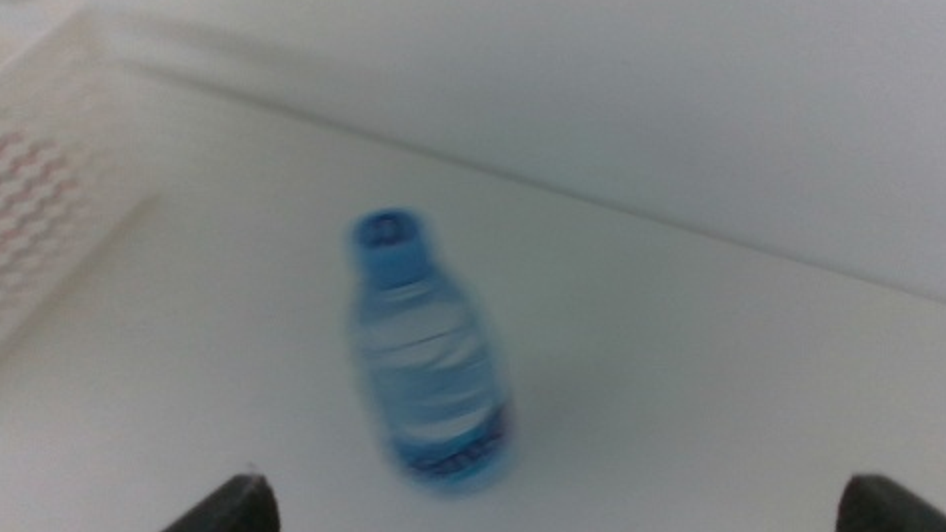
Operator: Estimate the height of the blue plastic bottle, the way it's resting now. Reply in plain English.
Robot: It stands 16.2 cm high.
